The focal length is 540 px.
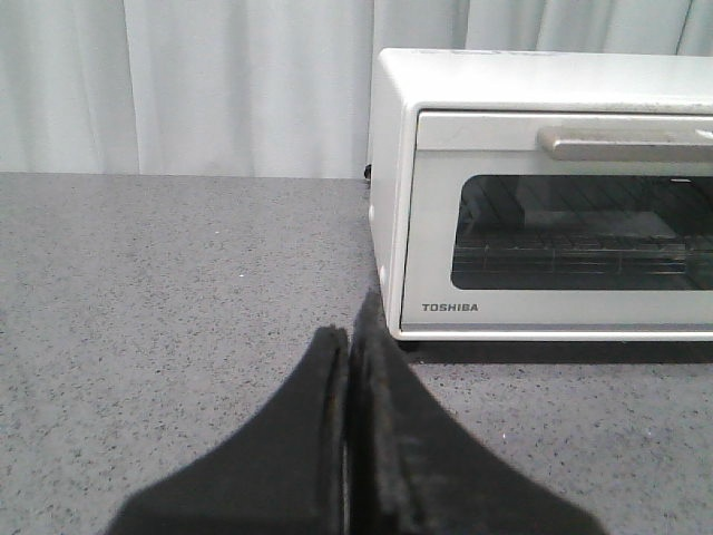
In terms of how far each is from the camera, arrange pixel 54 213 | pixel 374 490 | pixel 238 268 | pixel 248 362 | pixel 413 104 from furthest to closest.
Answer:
pixel 54 213 → pixel 238 268 → pixel 248 362 → pixel 413 104 → pixel 374 490

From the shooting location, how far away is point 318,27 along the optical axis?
0.678 m

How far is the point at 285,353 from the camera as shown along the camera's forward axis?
427 millimetres

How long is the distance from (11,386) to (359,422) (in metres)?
0.383

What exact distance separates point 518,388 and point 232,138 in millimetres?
507

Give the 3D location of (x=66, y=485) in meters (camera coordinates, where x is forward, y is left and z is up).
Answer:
(0.316, 0.167, -0.139)

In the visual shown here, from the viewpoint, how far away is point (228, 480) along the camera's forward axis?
0.203 feet

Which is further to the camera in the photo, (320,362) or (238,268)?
(238,268)

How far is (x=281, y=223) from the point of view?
0.638 m

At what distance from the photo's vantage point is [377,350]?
0.347ft

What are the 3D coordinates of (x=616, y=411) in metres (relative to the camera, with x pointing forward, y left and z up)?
(0.381, -0.179, -0.117)

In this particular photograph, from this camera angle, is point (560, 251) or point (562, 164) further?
point (560, 251)

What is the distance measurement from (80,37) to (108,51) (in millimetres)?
35

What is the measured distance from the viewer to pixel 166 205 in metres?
0.670

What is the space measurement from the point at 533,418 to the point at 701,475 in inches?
3.95

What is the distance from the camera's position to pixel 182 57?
27.06 inches

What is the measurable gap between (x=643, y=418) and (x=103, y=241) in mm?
523

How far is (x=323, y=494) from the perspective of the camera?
62mm

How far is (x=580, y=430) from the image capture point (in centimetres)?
36.4

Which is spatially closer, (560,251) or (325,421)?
(325,421)

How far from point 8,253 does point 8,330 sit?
14.3 cm

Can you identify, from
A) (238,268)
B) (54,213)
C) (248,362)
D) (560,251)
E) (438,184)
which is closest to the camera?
(438,184)

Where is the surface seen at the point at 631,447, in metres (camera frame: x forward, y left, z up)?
(0.352, -0.175, -0.131)
